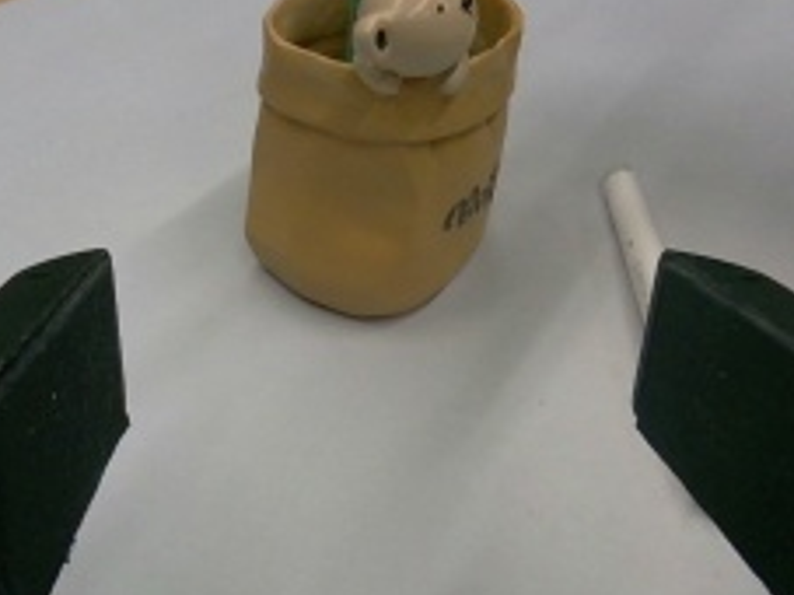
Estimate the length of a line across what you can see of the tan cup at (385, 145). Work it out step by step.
Actual size: about 6.9 cm
Edge pixels: (257, 134), (497, 156)
Size in the image = sqrt((497 - 257)^2 + (156 - 134)^2) = 241 px
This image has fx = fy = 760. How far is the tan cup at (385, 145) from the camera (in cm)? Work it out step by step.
Distance = focal length * actual size / size in the image = 760 * 6.9 / 241 = 21.8 cm
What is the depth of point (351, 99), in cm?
18.9
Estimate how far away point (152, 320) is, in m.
0.234
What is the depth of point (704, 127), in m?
0.323
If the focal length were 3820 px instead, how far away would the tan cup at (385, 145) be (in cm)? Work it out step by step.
Distance = focal length * actual size / size in the image = 3820 * 6.9 / 241 = 109.4 cm
